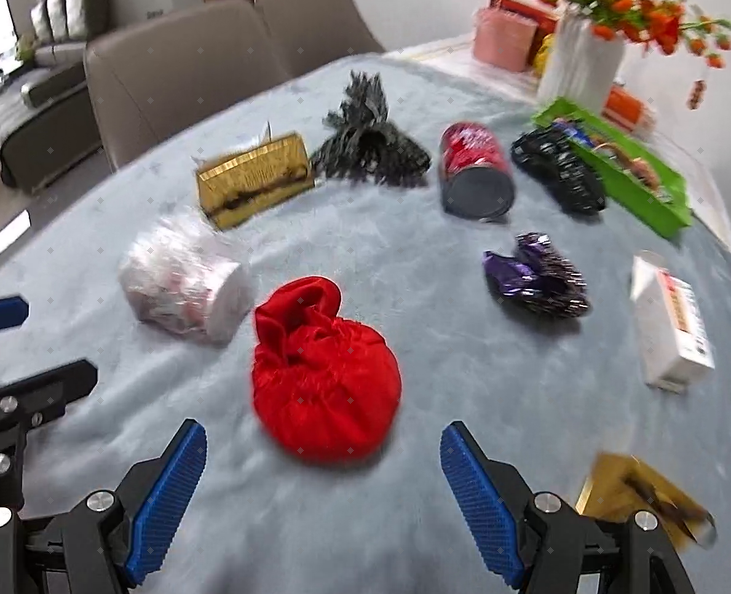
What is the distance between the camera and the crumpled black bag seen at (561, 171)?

33.5 cm

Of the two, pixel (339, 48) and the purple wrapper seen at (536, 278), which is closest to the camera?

the purple wrapper seen at (536, 278)

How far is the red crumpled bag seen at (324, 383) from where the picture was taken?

15.9 cm

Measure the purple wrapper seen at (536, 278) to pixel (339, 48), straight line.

94.4 cm

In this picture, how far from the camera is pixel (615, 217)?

36.4 cm

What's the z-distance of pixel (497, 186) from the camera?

29.5 cm

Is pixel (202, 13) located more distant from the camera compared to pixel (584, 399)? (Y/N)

Y

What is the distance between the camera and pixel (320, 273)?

27.0 cm

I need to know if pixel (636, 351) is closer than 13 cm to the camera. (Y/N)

N

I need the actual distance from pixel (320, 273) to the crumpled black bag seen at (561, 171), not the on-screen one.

26.8 cm

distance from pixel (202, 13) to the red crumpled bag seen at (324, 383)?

76.1 cm

